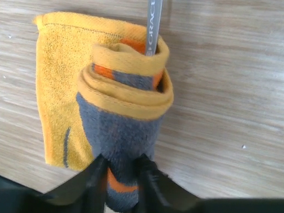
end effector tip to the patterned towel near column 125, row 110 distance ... 4.6 centimetres
